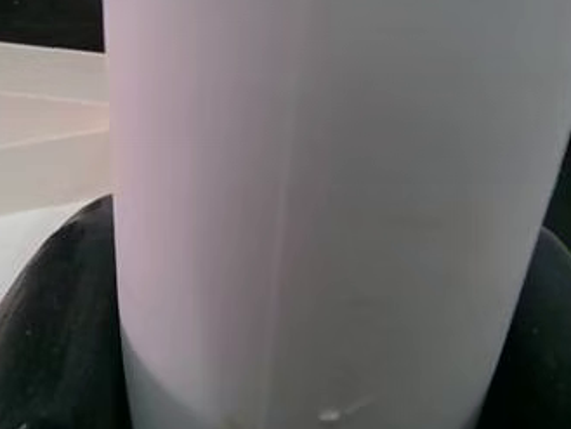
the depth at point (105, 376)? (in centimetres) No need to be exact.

6 centimetres

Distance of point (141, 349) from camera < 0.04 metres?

No

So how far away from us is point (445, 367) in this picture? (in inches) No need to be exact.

2 inches

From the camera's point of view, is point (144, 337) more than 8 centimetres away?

No

